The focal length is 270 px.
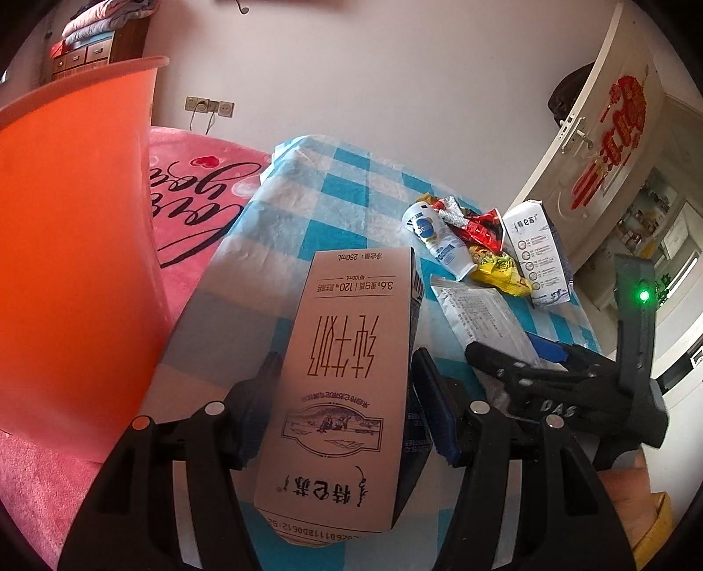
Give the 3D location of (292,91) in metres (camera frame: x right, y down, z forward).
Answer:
(-0.279, -0.992, 1.089)

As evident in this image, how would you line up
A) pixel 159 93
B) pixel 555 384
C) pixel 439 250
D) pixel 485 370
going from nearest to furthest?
pixel 555 384 → pixel 485 370 → pixel 439 250 → pixel 159 93

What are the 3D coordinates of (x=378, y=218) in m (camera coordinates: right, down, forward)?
(0.033, -0.074, 0.282)

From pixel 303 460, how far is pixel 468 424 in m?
0.059

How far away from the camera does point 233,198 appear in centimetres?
38.2

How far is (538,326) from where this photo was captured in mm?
269

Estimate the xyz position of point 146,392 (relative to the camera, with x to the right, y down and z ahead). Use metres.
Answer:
(-0.103, 0.054, 0.101)

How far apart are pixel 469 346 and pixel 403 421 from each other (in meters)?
0.116

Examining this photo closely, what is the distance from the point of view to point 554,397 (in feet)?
0.347

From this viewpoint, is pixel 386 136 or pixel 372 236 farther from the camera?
pixel 386 136

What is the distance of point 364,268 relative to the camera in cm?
11.9

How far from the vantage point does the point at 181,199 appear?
347 mm

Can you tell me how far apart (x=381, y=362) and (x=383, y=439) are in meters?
0.028

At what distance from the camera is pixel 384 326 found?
0.335ft

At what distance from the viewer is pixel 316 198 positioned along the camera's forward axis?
26.6cm

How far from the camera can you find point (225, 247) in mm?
181

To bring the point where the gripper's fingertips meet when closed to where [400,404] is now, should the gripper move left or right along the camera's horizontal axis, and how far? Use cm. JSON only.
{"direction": "right", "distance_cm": 1.9}

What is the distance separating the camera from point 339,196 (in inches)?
11.18

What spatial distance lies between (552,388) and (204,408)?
165 millimetres

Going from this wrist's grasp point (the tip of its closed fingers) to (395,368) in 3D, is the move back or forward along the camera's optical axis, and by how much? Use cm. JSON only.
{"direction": "back", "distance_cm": 3.8}

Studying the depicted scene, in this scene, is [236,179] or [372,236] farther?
[236,179]

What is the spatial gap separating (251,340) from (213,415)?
3.15 inches

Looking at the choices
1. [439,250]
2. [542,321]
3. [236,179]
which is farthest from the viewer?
[236,179]

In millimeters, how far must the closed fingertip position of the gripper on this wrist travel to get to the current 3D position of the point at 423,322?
96

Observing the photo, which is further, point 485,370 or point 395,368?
point 485,370

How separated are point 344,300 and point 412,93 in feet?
4.467

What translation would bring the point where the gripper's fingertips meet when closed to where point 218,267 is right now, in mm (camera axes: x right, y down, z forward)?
(-88, -48, 38)
